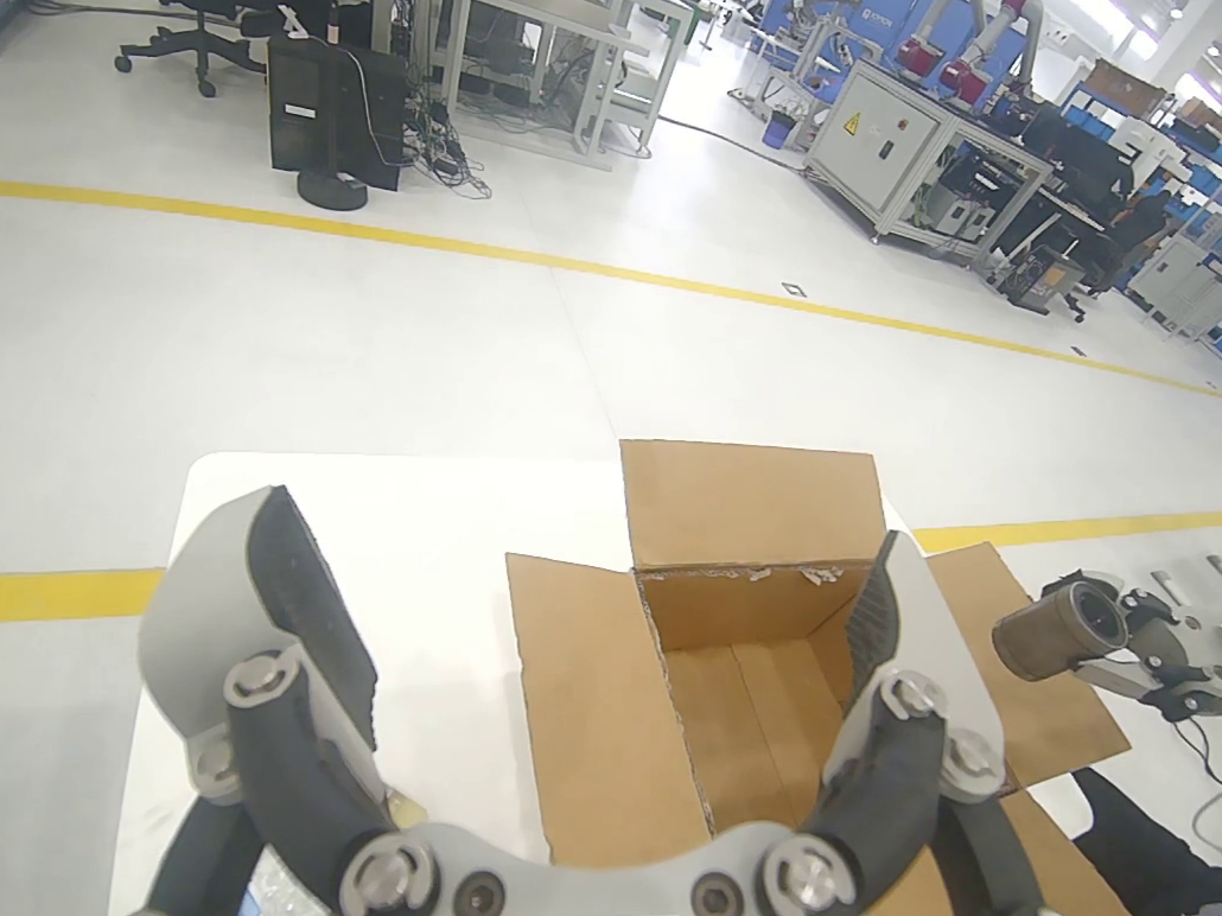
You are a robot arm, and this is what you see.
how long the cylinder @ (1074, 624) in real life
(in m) 0.084 m
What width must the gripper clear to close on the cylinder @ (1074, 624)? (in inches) 2.0 in
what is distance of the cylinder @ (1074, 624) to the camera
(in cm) 37.2 cm
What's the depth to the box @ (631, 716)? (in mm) 379 mm
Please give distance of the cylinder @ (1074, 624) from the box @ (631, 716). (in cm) 30.8 cm
